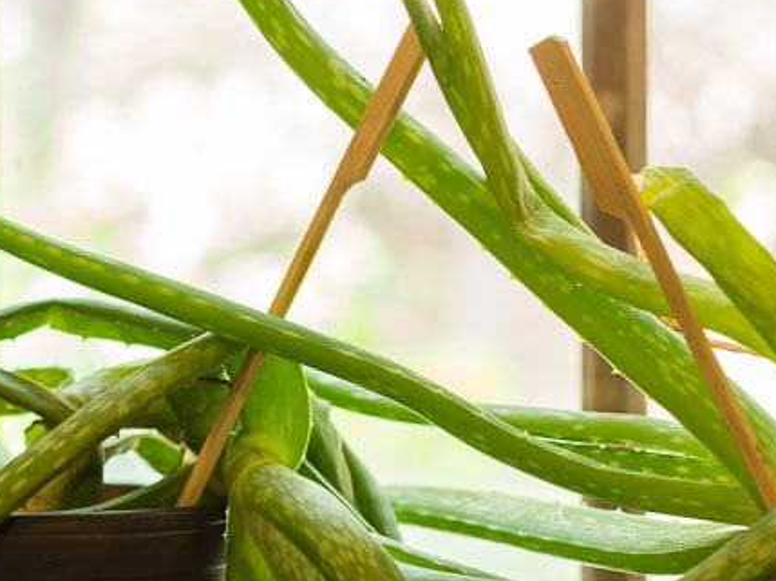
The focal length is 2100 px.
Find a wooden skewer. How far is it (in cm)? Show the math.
Position in the image: (312, 241)
Edges: (181, 505), (416, 38)
Apparent span = √((416 - 181)² + (505 - 38)²) = 523 px
Real span ≈ 13.5 cm
Depth = focal length · real span / apparent span = 2100 · 13.5 / 523 = 54.2 cm
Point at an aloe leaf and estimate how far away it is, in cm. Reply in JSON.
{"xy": [317, 357], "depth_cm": 54.8}
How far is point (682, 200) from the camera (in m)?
0.51
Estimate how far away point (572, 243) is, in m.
0.53
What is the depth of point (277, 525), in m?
0.52
